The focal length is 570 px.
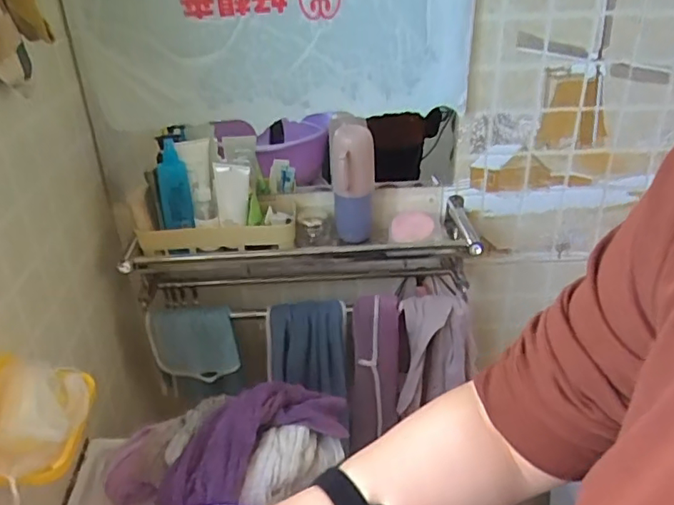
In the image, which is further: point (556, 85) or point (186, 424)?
point (556, 85)

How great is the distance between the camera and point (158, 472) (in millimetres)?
697

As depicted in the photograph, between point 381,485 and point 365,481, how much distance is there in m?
0.012

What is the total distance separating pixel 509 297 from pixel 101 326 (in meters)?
0.759

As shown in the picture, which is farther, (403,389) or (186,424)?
(403,389)

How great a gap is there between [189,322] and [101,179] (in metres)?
0.267

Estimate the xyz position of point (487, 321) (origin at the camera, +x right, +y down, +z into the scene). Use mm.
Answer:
(307, 141, 1153)

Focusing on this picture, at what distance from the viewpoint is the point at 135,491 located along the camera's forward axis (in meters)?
0.721

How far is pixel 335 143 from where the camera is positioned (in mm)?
889

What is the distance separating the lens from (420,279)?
1.039 metres

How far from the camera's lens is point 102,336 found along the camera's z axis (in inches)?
35.63

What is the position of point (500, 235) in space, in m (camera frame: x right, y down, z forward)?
(0.301, -0.031, 1.043)

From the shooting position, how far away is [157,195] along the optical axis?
0.901 metres

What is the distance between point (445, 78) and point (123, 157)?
0.553 meters

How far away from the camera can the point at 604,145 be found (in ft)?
3.204

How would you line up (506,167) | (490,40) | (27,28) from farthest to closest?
(506,167), (490,40), (27,28)

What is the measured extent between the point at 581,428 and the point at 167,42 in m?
0.738

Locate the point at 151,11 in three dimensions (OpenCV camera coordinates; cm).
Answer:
(-26.4, -34.3, 80.5)

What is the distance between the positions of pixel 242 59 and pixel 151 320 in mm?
438

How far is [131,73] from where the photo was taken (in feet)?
2.731

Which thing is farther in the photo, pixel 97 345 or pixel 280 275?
pixel 280 275

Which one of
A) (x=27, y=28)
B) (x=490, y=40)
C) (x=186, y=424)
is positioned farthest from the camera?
(x=490, y=40)

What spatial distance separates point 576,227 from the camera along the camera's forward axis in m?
1.068
